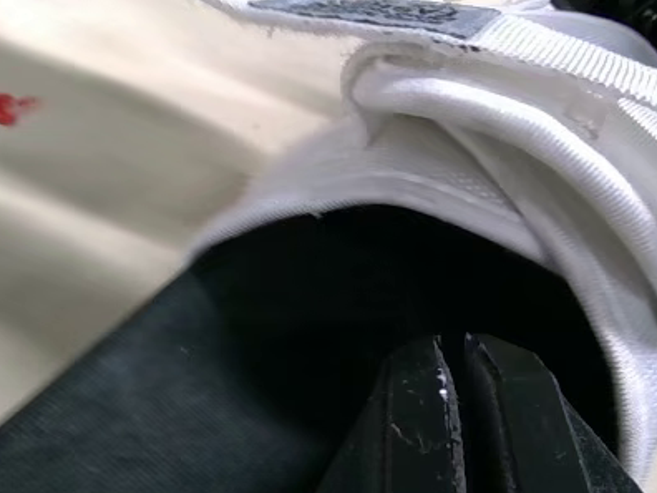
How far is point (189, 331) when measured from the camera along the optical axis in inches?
4.57

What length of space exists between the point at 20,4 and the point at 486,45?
0.174 metres

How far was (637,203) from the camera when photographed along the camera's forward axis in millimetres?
95

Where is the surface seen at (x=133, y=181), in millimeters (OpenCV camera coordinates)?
(-49, -16, 172)

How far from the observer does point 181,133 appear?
0.629ft

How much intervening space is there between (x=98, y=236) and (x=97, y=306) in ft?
0.073

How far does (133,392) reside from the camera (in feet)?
0.346

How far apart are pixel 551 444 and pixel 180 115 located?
0.525ft

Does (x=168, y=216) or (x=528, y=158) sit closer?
(x=528, y=158)

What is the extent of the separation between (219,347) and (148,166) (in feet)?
0.259

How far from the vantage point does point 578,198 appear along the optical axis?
98mm

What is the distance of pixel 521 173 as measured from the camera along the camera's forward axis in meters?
0.098

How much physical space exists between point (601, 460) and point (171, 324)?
78 millimetres

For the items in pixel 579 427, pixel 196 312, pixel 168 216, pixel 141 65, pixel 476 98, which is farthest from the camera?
pixel 141 65

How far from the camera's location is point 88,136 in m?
0.180

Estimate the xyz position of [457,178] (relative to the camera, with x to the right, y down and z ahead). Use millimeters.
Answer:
(20, -11, 102)

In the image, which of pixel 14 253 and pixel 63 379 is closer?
pixel 63 379

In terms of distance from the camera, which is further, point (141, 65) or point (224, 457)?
point (141, 65)

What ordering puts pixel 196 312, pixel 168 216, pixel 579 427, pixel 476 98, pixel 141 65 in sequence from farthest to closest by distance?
pixel 141 65 > pixel 168 216 > pixel 196 312 > pixel 476 98 > pixel 579 427

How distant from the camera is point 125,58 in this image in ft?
0.690

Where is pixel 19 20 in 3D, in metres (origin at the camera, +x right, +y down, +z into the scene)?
(-0.091, -0.066, 0.209)

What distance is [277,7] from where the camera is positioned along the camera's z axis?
0.395 ft

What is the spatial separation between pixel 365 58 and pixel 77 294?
7.7cm
